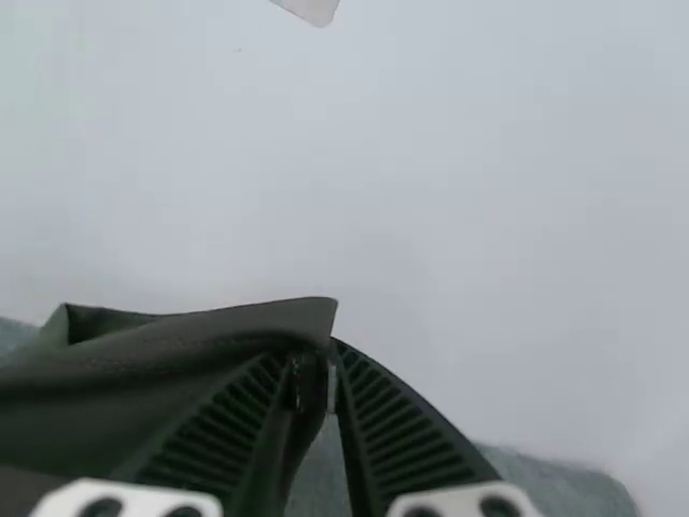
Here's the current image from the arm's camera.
please estimate depth for the pale wall @ <431, 162>
(Unit: cm) Round it. Leave out the unit. 38
Depth-wise, which is further back, the spot at <425, 245> or the spot at <213, 469>? spot at <425, 245>
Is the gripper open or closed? The gripper is closed, with its fingertips pinching the dark cloth.
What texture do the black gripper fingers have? Parallel ridges
How far off is the spot at <83, 54> from whoever took this picture (cm)? Round it. Leave out the unit. 33
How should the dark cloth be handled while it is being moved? Hold firmly and lift gently
What's the camera depth reading for the spot at <549, 276> (cm)? Round it. Leave out the unit. 44
